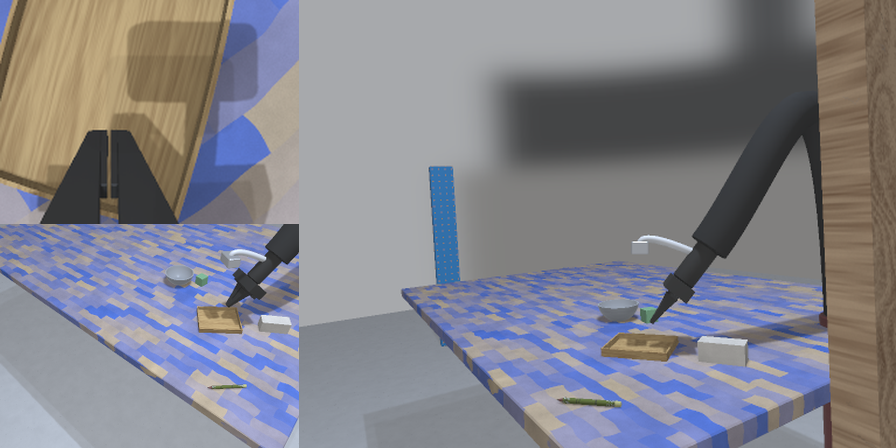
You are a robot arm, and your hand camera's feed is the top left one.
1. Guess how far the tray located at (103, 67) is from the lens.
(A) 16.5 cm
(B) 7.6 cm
A
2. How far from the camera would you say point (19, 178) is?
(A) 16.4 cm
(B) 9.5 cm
A
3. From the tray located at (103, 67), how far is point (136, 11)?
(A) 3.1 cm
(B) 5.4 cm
A
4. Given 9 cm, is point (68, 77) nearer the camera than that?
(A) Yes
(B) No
B
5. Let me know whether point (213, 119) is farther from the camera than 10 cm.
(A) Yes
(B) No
A
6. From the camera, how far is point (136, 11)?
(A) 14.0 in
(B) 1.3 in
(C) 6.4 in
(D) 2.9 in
C
